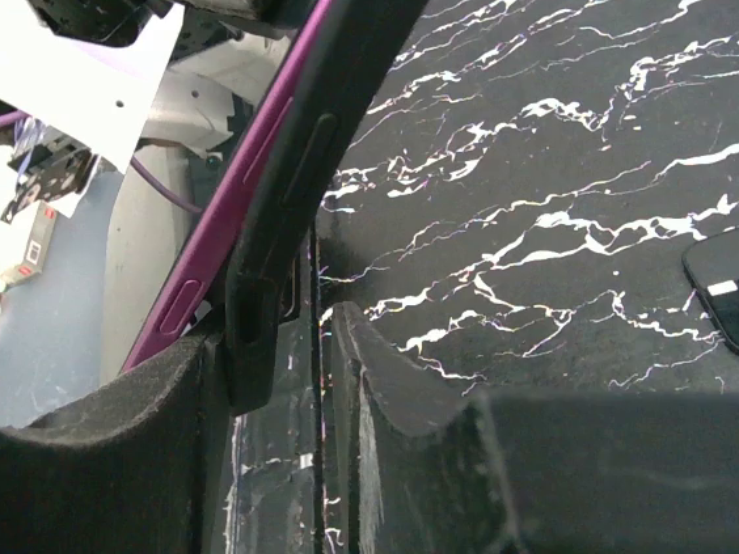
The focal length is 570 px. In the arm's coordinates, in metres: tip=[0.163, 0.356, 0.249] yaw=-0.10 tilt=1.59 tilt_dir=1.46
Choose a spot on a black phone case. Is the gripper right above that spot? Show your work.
Black phone case: pixel (332, 75)
Going straight down, the gripper lands at: (522, 520)
Gap right in the image ≈ 0.052 m, after correcting for the viewing angle (in raw pixels, the point is left of the landing spot)
Gap up in the image ≈ -0.022 m, after correcting for the viewing angle (in raw pixels, the point is above the landing spot)
Image right, in the arm's axes = (cos(yaw), sin(yaw)) = (cos(-0.10), sin(-0.10)) = (0.995, -0.100)
Image up, in the arm's axes = (-sin(yaw), cos(yaw)) = (0.100, 0.995)
Move = gap right × image right + gap up × image up = 0.052 × (0.995, -0.100) + (-0.022) × (0.100, 0.995) = (0.050, -0.027) m
New position = tip + move = (0.163, 0.356) + (0.050, -0.027) = (0.213, 0.329) m
Distance to move = √(0.050² + (-0.027)²) = 0.057 m
Lined up (within 0.02 m)? 0.057 ≥ 0.02, so no
